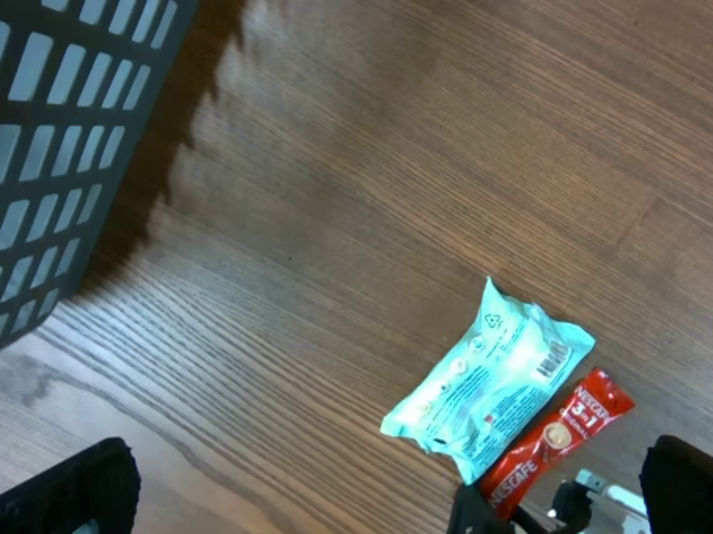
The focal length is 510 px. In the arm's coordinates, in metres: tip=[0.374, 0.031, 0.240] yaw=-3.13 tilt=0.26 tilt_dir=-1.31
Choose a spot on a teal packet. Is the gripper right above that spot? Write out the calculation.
Teal packet: pixel (502, 370)
Where the gripper would land: (414, 257)
Gap right in the picture ≈ 0.057 m
Gap up in the picture ≈ -0.067 m
Picture right, in the arm's axes = (cos(yaw), sin(yaw)) = (cos(-3.13), sin(-3.13)) = (-1.000, -0.012)
Picture up, in the arm's axes = (-sin(yaw), cos(yaw)) = (0.012, -1.000)
Move = gap right · picture right + gap up · picture up = 0.057 · (-1.000, -0.012) + (-0.067) · (0.012, -1.000) = (-0.058, 0.066) m
New position = tip + move = (0.374, 0.031) + (-0.058, 0.066) = (0.316, 0.097) m
Distance to move = √((-0.058)² + 0.066²) = 0.088 m
Lined up (within 0.02 m)? 0.088 ≥ 0.02, so no
